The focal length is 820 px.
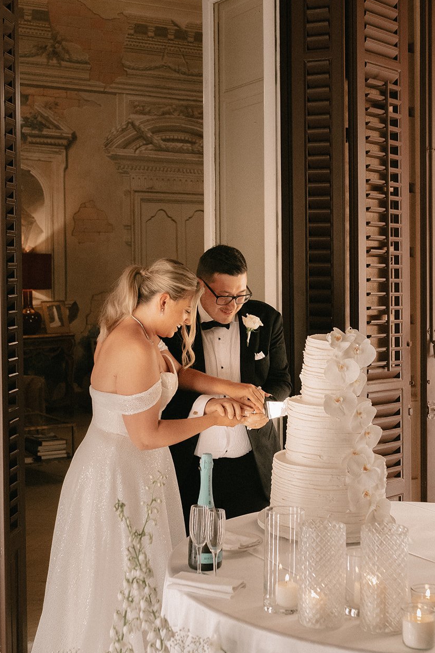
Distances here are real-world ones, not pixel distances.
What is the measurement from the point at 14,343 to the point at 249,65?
1779 mm

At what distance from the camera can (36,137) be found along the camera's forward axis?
9.27 meters

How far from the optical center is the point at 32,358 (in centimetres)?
938

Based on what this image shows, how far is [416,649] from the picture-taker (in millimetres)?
1578

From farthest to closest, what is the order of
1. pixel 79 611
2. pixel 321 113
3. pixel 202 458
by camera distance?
pixel 321 113 → pixel 79 611 → pixel 202 458

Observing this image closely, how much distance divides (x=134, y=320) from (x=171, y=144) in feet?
24.7

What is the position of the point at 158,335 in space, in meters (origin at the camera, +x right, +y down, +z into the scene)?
(-0.21, 0.03, 2.90)

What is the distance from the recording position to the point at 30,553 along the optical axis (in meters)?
5.11

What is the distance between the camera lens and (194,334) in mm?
3083

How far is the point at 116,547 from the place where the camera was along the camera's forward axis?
282 cm

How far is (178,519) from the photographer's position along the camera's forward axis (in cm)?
299

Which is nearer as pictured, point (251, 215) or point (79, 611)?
point (79, 611)

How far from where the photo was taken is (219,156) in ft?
13.5

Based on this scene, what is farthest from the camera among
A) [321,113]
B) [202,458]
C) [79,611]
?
[321,113]

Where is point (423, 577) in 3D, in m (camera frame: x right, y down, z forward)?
(0.51, 0.62, 2.01)

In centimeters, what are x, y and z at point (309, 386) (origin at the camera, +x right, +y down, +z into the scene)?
(25, 17, 227)

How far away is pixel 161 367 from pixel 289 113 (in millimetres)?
1442

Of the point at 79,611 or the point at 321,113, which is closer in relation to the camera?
the point at 79,611

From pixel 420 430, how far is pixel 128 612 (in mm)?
3003

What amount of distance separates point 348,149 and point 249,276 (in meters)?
0.75

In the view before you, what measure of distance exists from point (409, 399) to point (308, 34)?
1.70 m

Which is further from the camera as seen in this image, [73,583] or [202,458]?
[73,583]

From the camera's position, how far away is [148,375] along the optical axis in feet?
8.90
